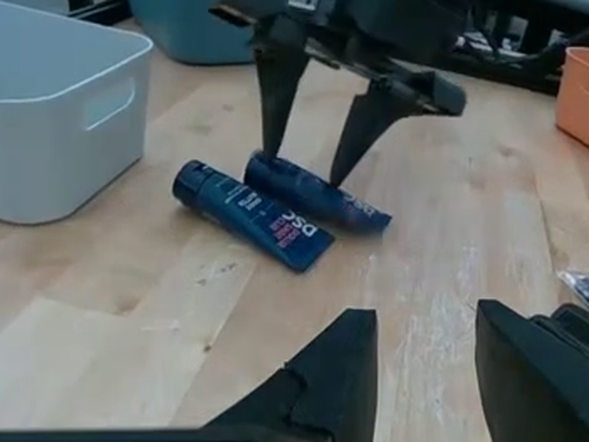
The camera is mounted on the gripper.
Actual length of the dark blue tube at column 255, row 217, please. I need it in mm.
102 millimetres
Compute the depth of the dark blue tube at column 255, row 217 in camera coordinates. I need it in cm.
33.3 centimetres
